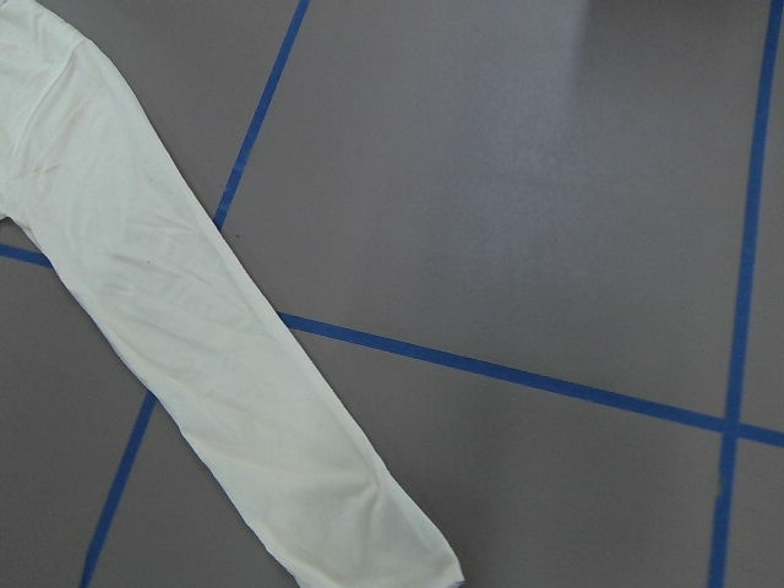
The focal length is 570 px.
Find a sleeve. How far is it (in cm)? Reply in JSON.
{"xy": [104, 202], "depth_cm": 47.4}
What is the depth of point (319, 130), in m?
0.476
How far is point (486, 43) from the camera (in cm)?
48.6
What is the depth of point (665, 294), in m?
0.410
